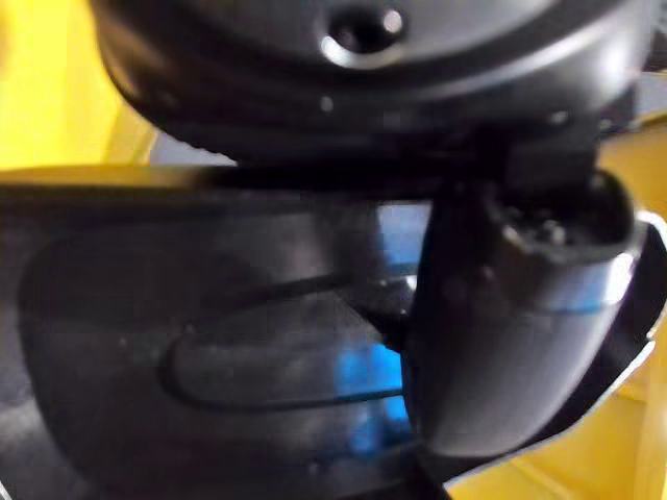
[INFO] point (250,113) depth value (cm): 4.9
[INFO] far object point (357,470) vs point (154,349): point (357,470)
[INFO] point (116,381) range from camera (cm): 8.2
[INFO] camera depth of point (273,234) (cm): 6.5
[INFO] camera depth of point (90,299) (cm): 6.9
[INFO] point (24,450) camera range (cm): 7.7
